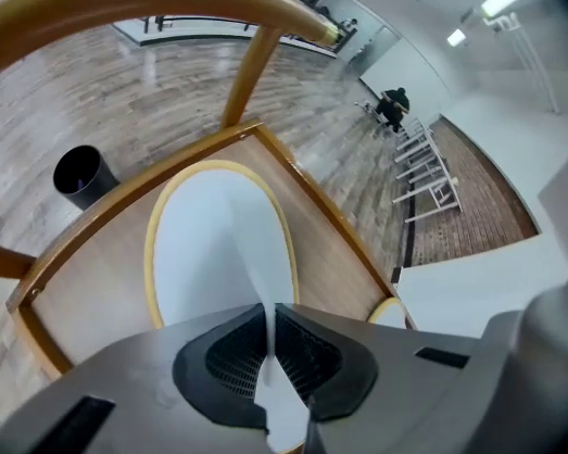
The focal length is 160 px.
How big is the depth gap between the spot at pixel 409,218 and the spot at pixel 332,192?
=> about 0.61 metres
Would you say the spot at pixel 301,115 is behind the spot at pixel 402,109, depth-wise, from the camera's view?
=> no
Can you estimate how far the spot at pixel 403,235 is from the spot at pixel 332,192?
=> about 1.27 metres
Which is further into the scene, the spot at pixel 275,114 or the spot at pixel 403,235?
=> the spot at pixel 403,235
Please report the distance between the lens and the spot at pixel 186,121.
=> about 0.82 metres
